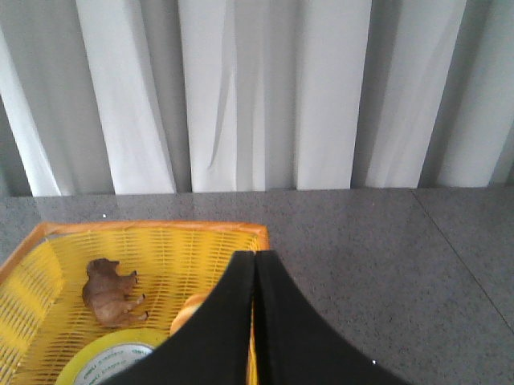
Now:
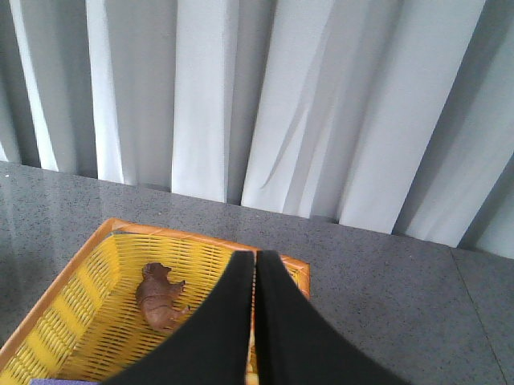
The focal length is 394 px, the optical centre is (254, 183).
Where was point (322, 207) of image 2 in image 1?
[277, 178]
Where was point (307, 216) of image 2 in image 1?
[263, 188]
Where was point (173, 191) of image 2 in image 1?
[118, 192]
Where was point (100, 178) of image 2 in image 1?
[35, 195]
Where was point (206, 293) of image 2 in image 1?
[165, 281]
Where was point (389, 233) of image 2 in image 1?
[348, 188]
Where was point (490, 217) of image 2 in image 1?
[441, 151]
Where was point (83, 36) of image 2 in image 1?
out of view
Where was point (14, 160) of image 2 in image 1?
out of view
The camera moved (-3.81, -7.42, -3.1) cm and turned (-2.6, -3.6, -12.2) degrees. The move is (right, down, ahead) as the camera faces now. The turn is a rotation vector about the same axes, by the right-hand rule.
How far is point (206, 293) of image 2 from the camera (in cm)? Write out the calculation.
Same point in image 1: (165, 281)
Lens distortion: small
Without the rotation = (165, 281) rotated by (2.6, 3.6, 12.2) degrees = (175, 243)
Parallax in y = 243 - 293 = -50 px
Pixels from centre = 243 - 183 = 60 px
Depth = (focal length × move down - pixels from centre × move ahead) / parallax = (394 × (-7.42) - 60 × (-3.1)) / (-50) = (-2923.48 - (-186)) / (-50) = -2737.48 / (-50) = 54.7 cm
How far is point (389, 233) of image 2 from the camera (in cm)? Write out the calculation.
Same point in image 1: (348, 188)
Lens distortion: small
Without the rotation = (348, 188) rotated by (2.6, 3.6, 12.2) degrees = (373, 193)
Parallax in y = 193 - 233 = -40 px
Pixels from centre = 193 - 183 = 10 px
Depth = (focal length × move down - pixels from centre × move ahead) / parallax = (394 × (-7.42) - 10 × (-3.1)) / (-40) = (-2923.48 - (-31)) / (-40) = -2892.48 / (-40) = 72.3 cm
